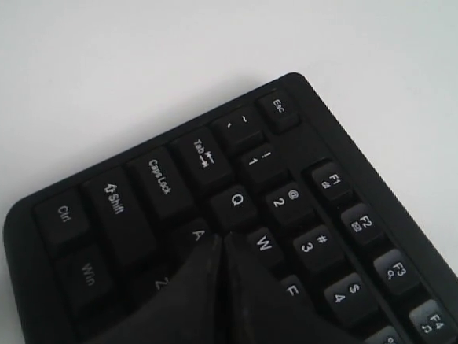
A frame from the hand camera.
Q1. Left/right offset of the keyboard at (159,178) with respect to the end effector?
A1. 23 millimetres left.

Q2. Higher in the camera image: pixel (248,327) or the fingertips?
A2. The fingertips.

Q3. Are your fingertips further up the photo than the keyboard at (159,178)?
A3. No.

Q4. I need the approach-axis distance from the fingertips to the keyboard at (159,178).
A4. 38 millimetres.

